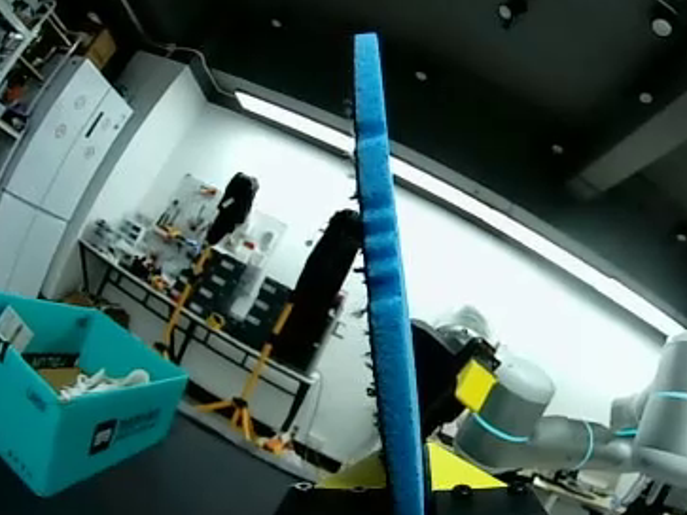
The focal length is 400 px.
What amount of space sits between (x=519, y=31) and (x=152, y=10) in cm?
308.1

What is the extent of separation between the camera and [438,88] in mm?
3184

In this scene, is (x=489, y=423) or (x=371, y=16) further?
(x=371, y=16)

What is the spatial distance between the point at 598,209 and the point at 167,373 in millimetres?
3469

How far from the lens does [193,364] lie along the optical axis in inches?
128.60

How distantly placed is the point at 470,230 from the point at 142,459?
326.8 centimetres

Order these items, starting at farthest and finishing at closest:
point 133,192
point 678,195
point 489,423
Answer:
1. point 133,192
2. point 678,195
3. point 489,423

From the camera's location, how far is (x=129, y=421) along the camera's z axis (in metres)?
0.529

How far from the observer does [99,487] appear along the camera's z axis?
431 mm

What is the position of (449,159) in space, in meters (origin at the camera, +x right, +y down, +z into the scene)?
(0.842, -0.809, 3.123)

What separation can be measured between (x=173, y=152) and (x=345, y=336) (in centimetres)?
249.1

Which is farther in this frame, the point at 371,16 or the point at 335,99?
the point at 335,99

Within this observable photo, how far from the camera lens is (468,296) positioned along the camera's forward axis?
3.277 meters

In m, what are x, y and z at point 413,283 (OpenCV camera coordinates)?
(0.585, 0.213, 3.313)

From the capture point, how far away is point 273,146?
12.035ft

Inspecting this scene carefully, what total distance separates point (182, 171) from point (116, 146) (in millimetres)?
765

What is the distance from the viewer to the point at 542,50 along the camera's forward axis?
85.61 inches

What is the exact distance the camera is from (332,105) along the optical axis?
3.258 metres

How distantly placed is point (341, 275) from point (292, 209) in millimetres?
1278

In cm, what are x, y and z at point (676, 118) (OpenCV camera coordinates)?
(178.2, -84.7, 154.8)

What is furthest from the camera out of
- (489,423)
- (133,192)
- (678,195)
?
(133,192)

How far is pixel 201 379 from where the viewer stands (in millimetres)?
3234

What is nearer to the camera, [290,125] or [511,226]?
[511,226]
